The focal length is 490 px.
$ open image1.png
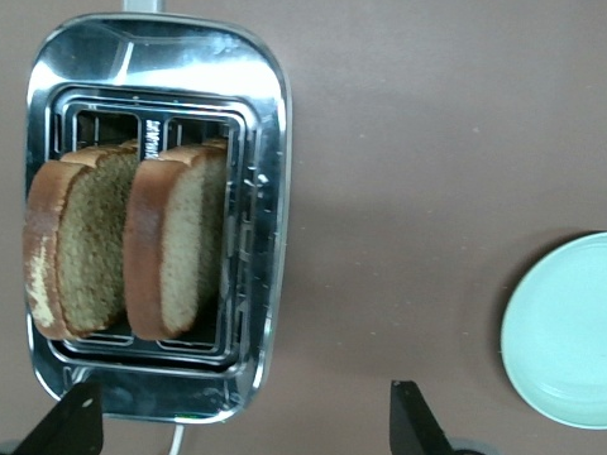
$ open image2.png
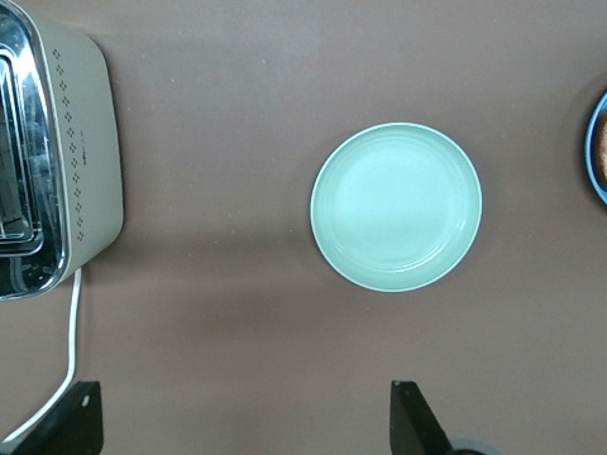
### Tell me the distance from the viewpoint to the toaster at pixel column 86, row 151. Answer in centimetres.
44.5 centimeters

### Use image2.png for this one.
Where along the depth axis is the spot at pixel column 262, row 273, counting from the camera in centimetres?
59.9 centimeters

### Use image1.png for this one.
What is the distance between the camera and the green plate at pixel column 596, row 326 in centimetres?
49.4 centimeters

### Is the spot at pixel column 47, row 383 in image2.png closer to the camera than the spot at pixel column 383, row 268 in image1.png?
no

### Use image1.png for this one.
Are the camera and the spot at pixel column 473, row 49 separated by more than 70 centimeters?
no

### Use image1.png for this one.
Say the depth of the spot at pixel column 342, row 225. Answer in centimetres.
47.3 centimeters

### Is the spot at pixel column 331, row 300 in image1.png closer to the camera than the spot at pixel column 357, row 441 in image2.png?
yes

